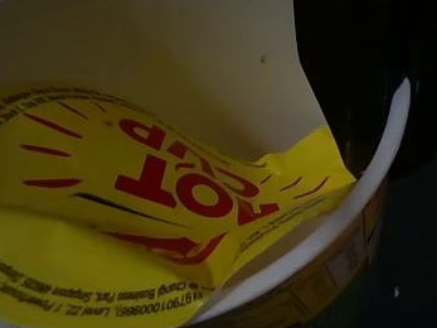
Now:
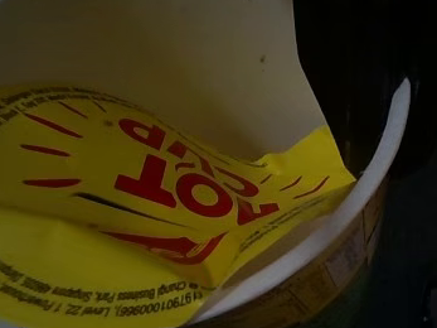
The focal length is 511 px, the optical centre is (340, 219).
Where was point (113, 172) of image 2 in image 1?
on the gripper
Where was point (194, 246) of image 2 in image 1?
on the gripper
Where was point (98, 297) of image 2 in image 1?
on the gripper
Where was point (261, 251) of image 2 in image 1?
on the gripper
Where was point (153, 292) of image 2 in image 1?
on the gripper
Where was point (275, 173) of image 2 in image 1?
moved
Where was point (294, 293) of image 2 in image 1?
on the gripper
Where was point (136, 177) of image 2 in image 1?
on the gripper
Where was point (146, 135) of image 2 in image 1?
on the gripper
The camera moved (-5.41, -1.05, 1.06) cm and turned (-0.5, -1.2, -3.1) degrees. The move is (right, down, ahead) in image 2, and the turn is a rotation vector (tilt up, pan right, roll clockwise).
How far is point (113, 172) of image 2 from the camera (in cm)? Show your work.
In image 1: it moves with the camera, so can't triangulate
Depth by eye ≈ 10.7 cm
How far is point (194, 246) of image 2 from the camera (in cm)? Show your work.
In image 1: it moves with the camera, so can't triangulate
Depth by eye ≈ 10.2 cm
